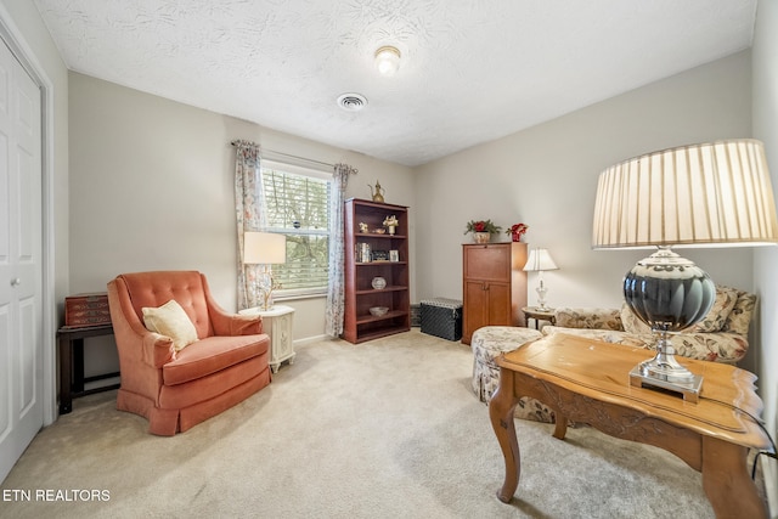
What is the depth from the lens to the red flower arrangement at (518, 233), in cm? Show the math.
Opposite edges: (505, 231), (526, 231)
True size across the line of sight ≈ 25.3 cm
Apparent size = 526 − 505 = 21 px
Focal length ≈ 280 px
Depth = focal length × true size ÷ apparent size = 280 × 25.3 ÷ 21 = 337.3 cm
